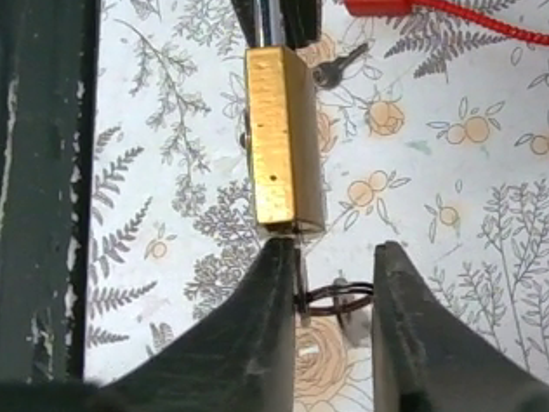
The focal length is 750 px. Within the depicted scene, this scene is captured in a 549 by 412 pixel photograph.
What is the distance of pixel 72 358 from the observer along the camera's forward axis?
14.53 inches

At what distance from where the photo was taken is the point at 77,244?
38.8 centimetres

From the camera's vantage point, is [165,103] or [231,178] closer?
[231,178]

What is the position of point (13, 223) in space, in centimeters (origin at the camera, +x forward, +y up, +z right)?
(40.2, -0.8, -13.4)

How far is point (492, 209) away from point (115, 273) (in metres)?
0.182

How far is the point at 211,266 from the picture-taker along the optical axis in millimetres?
360

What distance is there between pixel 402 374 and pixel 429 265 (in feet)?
0.816

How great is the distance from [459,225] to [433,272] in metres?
0.024

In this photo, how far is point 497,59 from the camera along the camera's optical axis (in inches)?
13.56

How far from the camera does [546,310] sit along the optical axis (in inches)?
12.02

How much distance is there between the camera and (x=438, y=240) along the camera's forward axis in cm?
32.9

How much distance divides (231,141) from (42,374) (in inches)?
5.61

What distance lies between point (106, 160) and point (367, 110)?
0.138 m

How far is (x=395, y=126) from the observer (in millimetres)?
352

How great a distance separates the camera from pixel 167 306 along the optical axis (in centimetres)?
36.1

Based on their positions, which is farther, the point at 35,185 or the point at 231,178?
the point at 35,185

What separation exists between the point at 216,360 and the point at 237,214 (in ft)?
0.906

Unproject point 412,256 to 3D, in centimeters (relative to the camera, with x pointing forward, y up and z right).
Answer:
(33.0, -2.2, 6.2)

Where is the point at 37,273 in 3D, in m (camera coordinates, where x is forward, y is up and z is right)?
(0.389, -0.033, -0.117)

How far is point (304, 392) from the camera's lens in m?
0.328

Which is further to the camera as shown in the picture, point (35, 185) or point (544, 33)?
point (35, 185)
